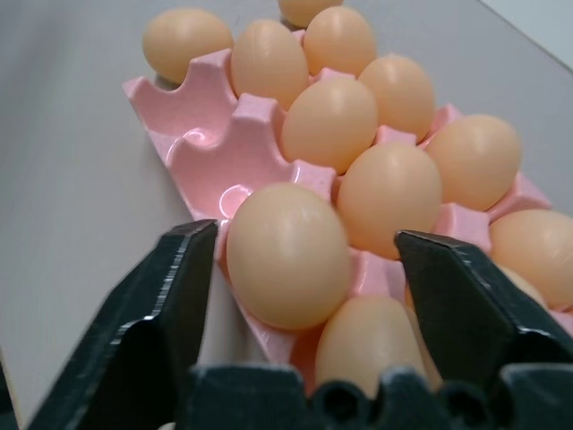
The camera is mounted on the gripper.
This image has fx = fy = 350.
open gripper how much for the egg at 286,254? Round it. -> about 4 centimeters
